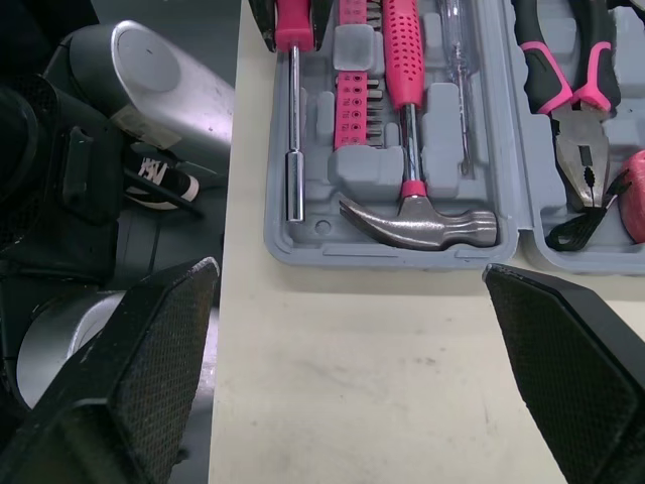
Where along the depth axis is the surface at [35, 152], counting from the camera? 23.0cm
For this image, determine the depth of the surface at [155, 230]. 101.1cm
Give the depth of the surface at [572, 172] relative to the camera. 19.2cm
Which is the closer of the two, the surface at [461, 267] or the surface at [185, 134]? the surface at [461, 267]
I'm wondering how far the surface at [30, 203] is from the surface at [461, 267]. 24.7cm
